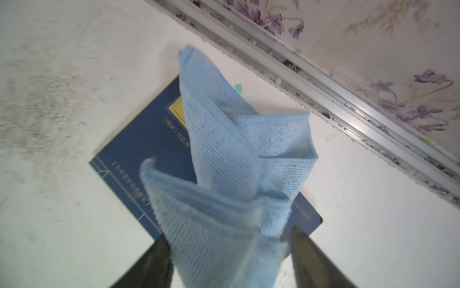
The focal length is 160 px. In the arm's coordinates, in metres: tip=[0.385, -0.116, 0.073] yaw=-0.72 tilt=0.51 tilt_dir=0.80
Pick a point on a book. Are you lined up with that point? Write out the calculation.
Book: pixel (139, 149)
Spot straight below the gripper: (229, 199)
Offset right in the image ≈ -0.087 m
Offset up in the image ≈ 0.046 m
Image right, in the arm's axes = (cos(yaw), sin(yaw)) = (cos(-0.72), sin(-0.72)) = (0.752, -0.659)
Image up, in the arm's axes = (-sin(yaw), cos(yaw)) = (0.659, 0.752)
Move = offset right × image right + offset up × image up = -0.087 × (0.752, -0.659) + 0.046 × (0.659, 0.752) = (-0.035, 0.092) m
Goal = tip + move = (0.385, -0.116) + (-0.035, 0.092) = (0.350, -0.024) m
Distance to move = √((-0.035)² + 0.092²) = 0.098 m
Lined up (within 0.02 m)? 0.098 ≥ 0.02, so no
